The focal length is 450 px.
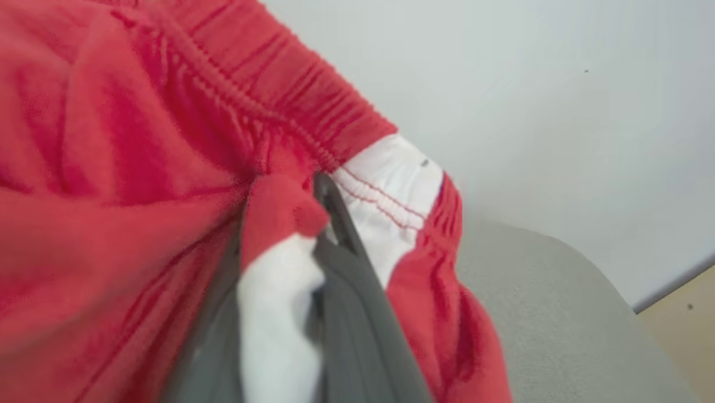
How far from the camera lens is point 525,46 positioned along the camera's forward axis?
2.070ft

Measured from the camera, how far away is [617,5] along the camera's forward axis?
62.8cm

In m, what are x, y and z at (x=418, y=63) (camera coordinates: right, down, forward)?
(0.080, -0.181, 0.596)

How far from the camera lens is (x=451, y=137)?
2.365 feet

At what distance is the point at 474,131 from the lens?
0.727 metres

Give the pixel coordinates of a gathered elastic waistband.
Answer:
(269,65)

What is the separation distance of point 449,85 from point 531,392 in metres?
0.396

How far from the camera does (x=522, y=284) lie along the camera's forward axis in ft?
1.681

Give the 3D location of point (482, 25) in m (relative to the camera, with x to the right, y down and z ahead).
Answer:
(0.158, -0.225, 0.582)

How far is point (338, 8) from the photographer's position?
1.645 ft

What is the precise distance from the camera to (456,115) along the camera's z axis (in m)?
0.690

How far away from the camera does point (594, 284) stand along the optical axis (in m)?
0.644
